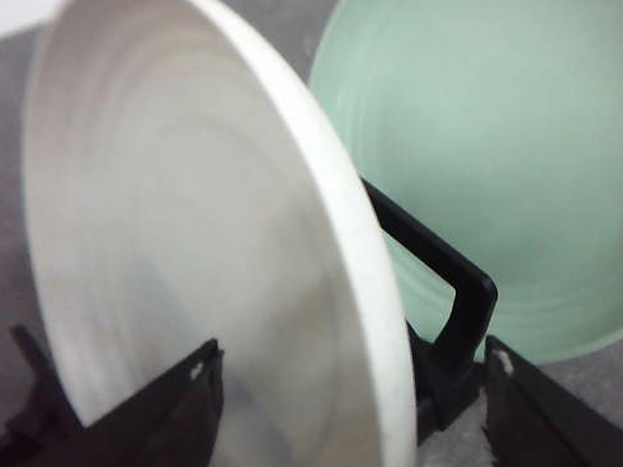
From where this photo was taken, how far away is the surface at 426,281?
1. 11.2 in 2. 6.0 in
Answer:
1
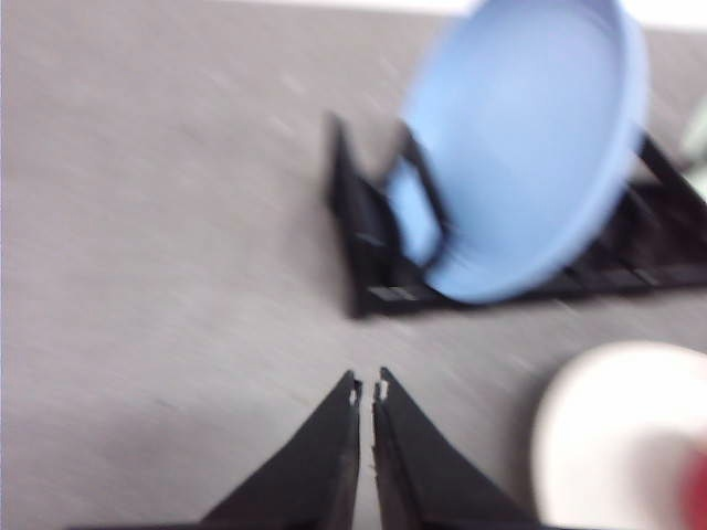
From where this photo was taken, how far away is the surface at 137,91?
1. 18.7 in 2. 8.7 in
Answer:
1
